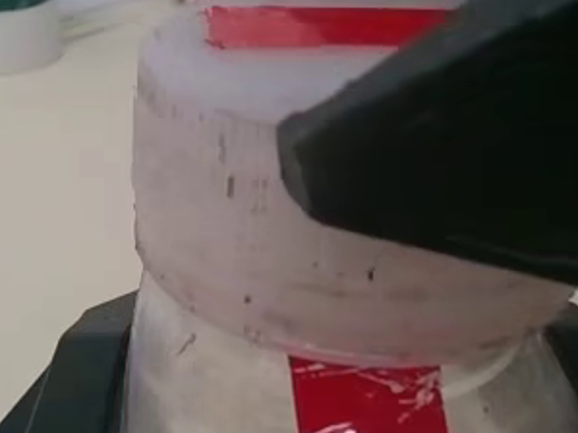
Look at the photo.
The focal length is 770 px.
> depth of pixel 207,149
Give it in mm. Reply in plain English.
Seen from the camera, pixel 207,149 lies at a depth of 55 mm.
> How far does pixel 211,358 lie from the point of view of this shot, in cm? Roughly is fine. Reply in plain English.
The distance from the camera to pixel 211,358 is 6 cm.
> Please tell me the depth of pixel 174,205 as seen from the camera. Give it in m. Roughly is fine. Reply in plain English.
Looking through the camera, pixel 174,205 is about 0.06 m away.
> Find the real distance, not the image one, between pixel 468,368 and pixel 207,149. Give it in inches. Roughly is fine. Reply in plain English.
The direct distance between pixel 468,368 and pixel 207,149 works out to 1 in.
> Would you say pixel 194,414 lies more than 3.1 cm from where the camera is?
yes
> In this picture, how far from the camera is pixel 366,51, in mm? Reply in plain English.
Pixel 366,51 sits 61 mm from the camera.
